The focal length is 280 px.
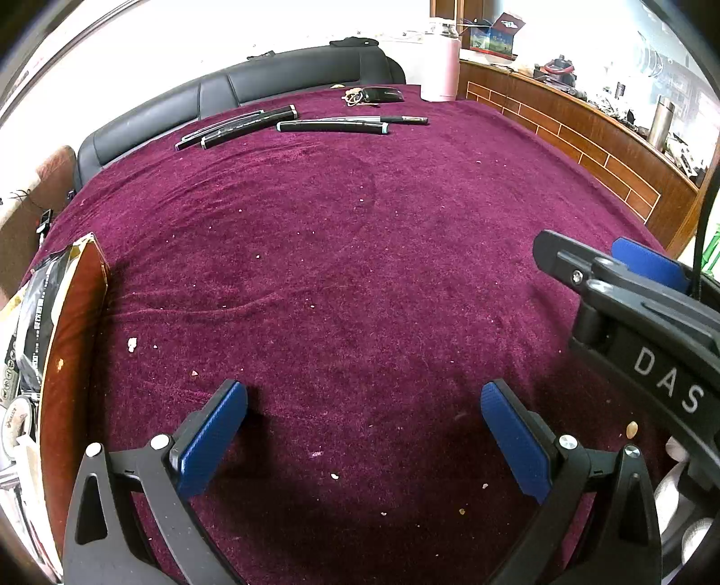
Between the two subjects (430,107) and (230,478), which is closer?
(230,478)

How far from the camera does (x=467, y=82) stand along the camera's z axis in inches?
35.56

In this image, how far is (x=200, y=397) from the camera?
0.111 m

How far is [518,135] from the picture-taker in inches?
12.12

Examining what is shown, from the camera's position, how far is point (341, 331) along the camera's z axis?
5.20 inches

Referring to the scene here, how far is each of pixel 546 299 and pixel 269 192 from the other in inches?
8.72

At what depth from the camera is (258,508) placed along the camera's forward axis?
83 mm

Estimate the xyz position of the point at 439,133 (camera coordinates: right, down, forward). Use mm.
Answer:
(98, -214, 288)

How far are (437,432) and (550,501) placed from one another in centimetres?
6.4

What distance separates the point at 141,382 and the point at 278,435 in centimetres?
8.9

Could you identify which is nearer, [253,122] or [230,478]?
[230,478]

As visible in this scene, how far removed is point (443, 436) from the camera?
10.2cm

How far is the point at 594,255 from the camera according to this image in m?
0.073

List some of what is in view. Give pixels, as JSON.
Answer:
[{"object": "brown box", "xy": [68, 360]}]

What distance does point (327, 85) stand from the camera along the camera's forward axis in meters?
1.040

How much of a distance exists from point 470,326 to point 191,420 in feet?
0.429

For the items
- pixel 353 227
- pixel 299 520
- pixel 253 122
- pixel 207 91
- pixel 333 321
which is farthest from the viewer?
pixel 207 91

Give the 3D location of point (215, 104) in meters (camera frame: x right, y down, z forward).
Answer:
(-0.679, -0.933, 0.899)
